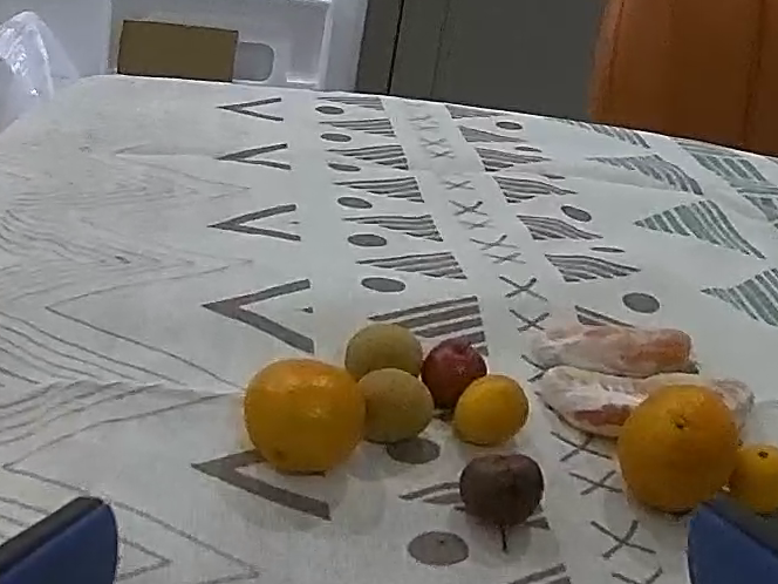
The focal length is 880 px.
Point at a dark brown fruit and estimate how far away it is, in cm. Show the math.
Pixel: (504, 486)
Opposite edges: (461, 491), (543, 491)
Span in the image = 543 − 461 = 82 px
True span ≈ 2.6 cm
Depth = focal length × true span ÷ span in the image = 880 × 2.6 ÷ 82 = 27.9 cm
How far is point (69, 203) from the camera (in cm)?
40.0
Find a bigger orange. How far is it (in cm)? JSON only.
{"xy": [680, 438], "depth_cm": 27.0}
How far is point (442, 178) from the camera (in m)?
0.492
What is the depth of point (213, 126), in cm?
51.5
